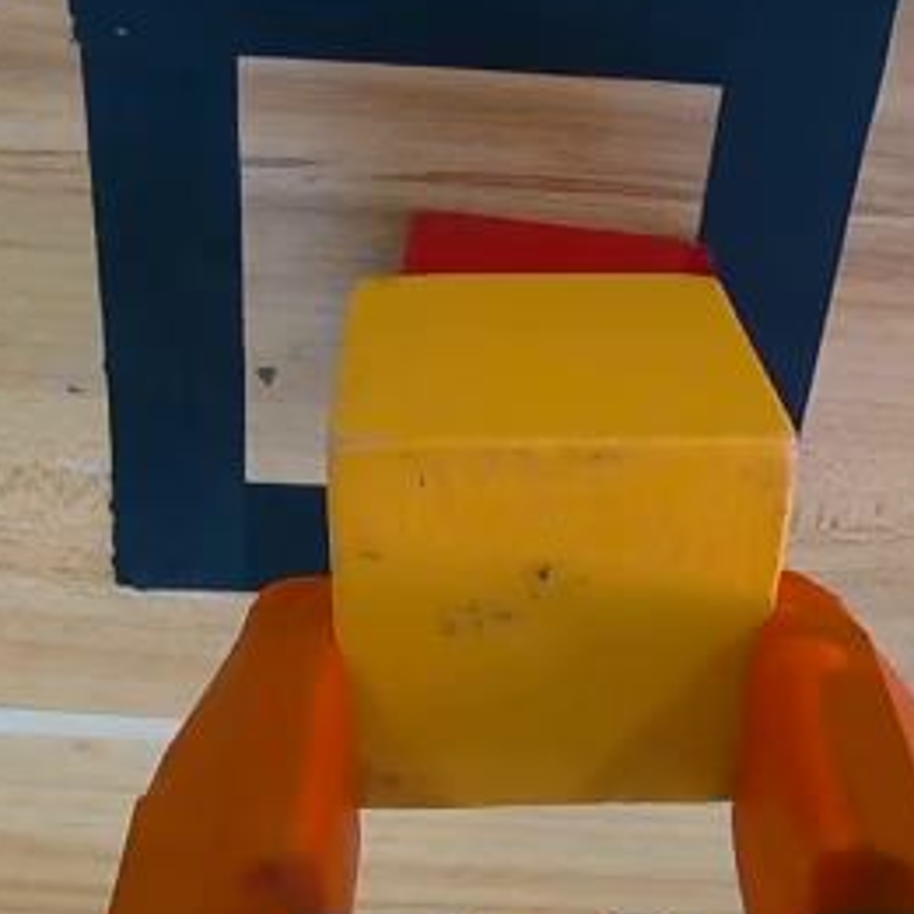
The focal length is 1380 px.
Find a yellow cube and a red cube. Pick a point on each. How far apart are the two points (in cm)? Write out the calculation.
Yellow cube: pixel (555, 534), depth: about 12.2 cm
Red cube: pixel (555, 246), depth: about 18.5 cm
Difference across the image: about 3.9 cm
Depth difference = 18.5 - 12.2 = 6.3 cm
Total distance = sqrt(difference across the image^2 + depth difference^2) = sqrt(3.9^2 + 6.3^2) = 7.4 cm
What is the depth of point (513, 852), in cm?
24.7
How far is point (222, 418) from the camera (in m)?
0.20
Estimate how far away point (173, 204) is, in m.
0.18
